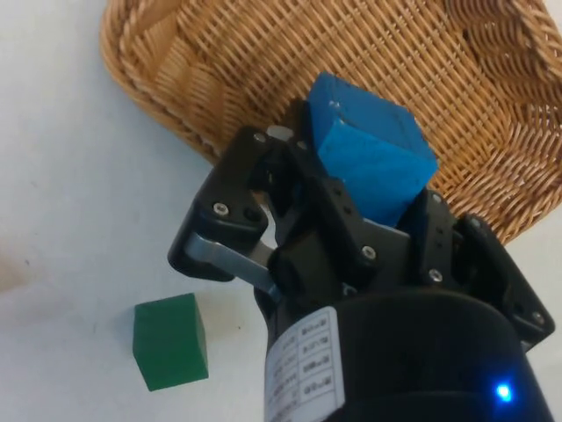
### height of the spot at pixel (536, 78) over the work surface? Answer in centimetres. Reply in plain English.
Relative to the work surface, the height of the spot at pixel (536, 78) is 4.0 cm.

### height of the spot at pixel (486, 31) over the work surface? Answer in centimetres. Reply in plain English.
The spot at pixel (486, 31) is 2.7 cm above the work surface.

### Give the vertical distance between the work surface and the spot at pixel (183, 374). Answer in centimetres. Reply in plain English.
Measured up from the work surface, the spot at pixel (183, 374) is at 5.0 cm.

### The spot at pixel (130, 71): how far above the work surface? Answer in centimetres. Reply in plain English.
Relative to the work surface, the height of the spot at pixel (130, 71) is 6.9 cm.

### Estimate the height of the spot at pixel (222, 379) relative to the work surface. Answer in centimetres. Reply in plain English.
Measured up from the work surface, the spot at pixel (222, 379) is at 0.0 cm.

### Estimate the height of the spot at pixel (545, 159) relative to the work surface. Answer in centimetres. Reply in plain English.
The spot at pixel (545, 159) is 3.4 cm above the work surface.

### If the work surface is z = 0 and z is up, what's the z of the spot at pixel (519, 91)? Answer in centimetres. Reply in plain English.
The spot at pixel (519, 91) is 2.1 cm above the work surface.

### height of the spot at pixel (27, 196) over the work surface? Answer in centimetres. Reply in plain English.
Relative to the work surface, the height of the spot at pixel (27, 196) is 0.0 cm.

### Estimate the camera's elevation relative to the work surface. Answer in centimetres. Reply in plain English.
The lens's height over the work surface is 32.7 cm.

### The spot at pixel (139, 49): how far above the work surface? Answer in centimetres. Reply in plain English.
Measured up from the work surface, the spot at pixel (139, 49) is at 5.6 cm.

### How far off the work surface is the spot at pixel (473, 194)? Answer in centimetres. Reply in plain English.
Measured up from the work surface, the spot at pixel (473, 194) is at 2.2 cm.

